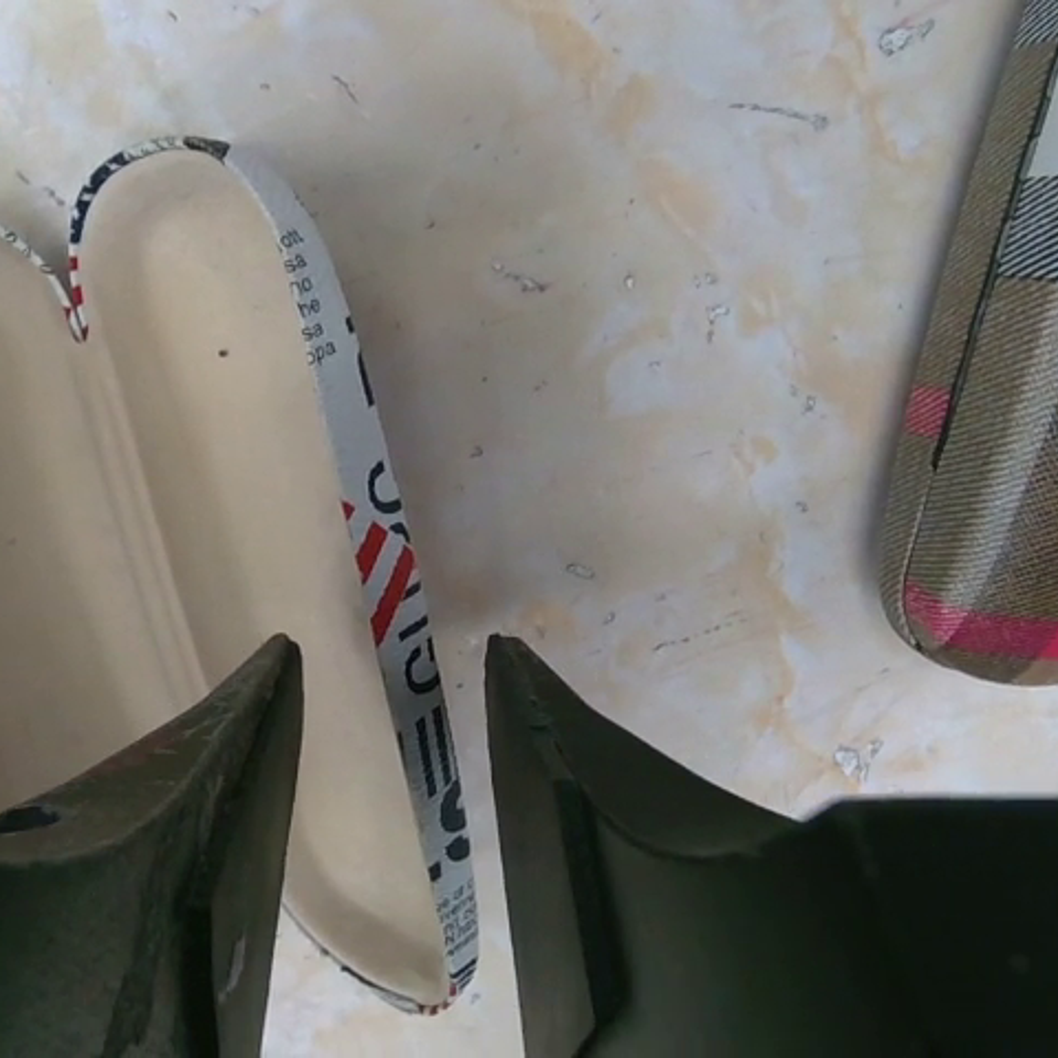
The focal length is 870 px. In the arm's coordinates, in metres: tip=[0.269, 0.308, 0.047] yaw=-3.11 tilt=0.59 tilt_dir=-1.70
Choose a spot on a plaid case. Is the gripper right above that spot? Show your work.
Plaid case: at (1006, 530)
Spot straight below the gripper: (399, 653)
Offset right in the picture ≈ 0.108 m
Offset up in the picture ≈ 0.021 m
Picture right, in the arm's axes = (cos(yaw), sin(yaw)) = (cos(-3.11), sin(-3.11)) = (-1.000, -0.032)
Picture up, in the arm's axes = (-sin(yaw), cos(yaw)) = (0.032, -1.000)
Move = offset right × picture right + offset up × picture up = 0.108 × (-1.000, -0.032) + 0.021 × (0.032, -1.000) = (-0.107, -0.024) m
Target = tip + move = (0.269, 0.308) + (-0.107, -0.024) = (0.162, 0.284) m
Length of the move = √((-0.107)² + (-0.024)²) = 0.110 m
Lined up (within 0.02 m)? 0.110 ≥ 0.02, so no
